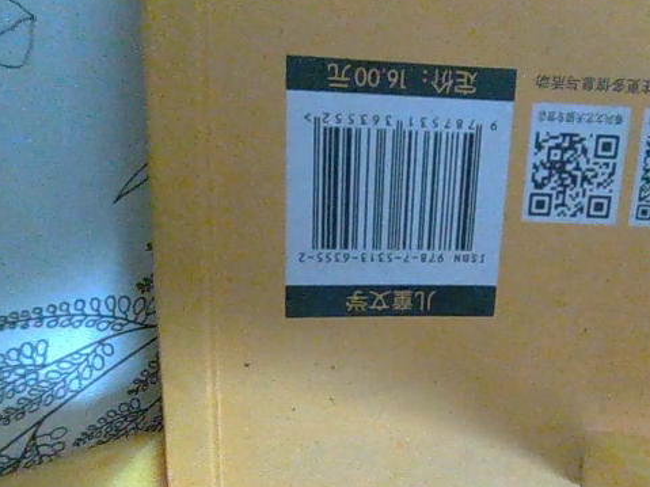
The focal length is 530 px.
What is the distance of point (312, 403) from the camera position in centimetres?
8.6

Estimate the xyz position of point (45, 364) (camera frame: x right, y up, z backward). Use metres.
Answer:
(-0.042, -0.018, -0.082)

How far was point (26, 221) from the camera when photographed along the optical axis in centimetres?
7.7

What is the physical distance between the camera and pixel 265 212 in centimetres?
7.9

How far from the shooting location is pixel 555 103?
0.248 ft

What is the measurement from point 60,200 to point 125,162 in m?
0.011

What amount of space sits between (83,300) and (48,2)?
4.2cm

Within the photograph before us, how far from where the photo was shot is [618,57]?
7.3cm

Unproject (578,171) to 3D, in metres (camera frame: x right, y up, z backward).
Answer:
(0.039, 0.011, -0.077)

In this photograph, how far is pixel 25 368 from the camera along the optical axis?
80 mm

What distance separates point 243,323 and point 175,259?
0.014 meters

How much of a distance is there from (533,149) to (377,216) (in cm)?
2.5

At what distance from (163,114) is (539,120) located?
0.054 m

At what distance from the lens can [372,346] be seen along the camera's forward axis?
0.275ft

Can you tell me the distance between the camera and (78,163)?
8.0 cm

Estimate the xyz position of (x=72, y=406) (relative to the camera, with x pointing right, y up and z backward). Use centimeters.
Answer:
(-4.0, -2.6, -8.6)

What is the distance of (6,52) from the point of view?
72mm

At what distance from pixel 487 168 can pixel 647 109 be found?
0.99 inches
